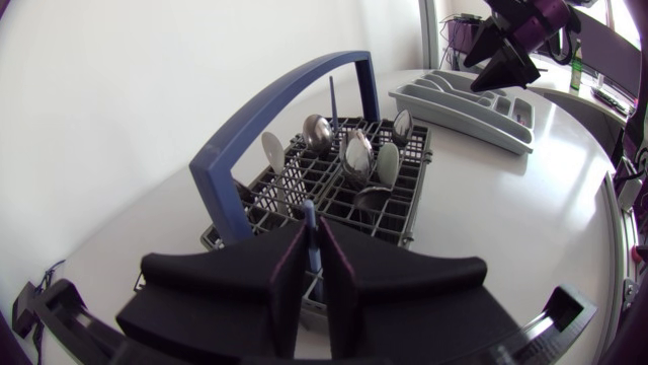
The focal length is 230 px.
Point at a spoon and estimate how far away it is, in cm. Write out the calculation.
Position in the image: (316, 130)
Opposite edges: (318, 115), (318, 154)
Span in the image = 154 - 115 = 39 px
True span ≈ 3.8 cm
Distance from the camera = focal length * true span / span in the image = 230 * 3.8 / 39 = 22.4 cm
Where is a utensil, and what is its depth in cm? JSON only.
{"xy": [273, 148], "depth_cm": 21.1}
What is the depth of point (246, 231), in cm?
9.9
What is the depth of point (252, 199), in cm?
19.4
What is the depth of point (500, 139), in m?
0.338
